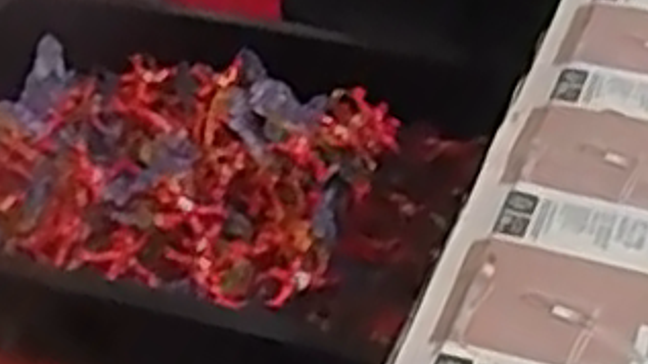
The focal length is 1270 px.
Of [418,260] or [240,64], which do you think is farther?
[240,64]

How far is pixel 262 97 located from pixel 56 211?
0.164m

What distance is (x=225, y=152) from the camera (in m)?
0.871

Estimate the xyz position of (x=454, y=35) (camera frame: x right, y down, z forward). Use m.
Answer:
(0.123, -0.138, 1.192)

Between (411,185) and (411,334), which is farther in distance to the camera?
(411,185)

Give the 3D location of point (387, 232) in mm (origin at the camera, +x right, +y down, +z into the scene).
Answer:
(42, 33, 845)

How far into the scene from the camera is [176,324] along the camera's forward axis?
0.718 meters

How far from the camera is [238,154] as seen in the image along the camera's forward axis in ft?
2.828

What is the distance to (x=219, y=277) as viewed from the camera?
2.666 ft

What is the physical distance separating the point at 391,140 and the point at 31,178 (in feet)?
0.811

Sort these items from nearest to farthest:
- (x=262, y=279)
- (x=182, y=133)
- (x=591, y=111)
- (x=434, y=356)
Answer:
(x=434, y=356) → (x=591, y=111) → (x=262, y=279) → (x=182, y=133)

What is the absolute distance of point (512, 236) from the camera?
0.489 m

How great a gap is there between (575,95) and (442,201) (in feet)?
0.940

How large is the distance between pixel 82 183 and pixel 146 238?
76 mm

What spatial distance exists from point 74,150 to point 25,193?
0.047 metres

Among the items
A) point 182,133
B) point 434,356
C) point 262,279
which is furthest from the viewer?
point 182,133

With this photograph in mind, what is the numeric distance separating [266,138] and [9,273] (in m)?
0.197

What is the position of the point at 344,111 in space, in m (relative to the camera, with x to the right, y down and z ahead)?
(0.015, -0.051, 0.914)

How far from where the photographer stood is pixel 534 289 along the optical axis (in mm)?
464

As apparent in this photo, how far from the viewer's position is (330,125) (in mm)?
899

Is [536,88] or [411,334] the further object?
[536,88]

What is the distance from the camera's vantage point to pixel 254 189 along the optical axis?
2.836ft

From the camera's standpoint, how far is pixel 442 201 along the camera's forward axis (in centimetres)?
84.6
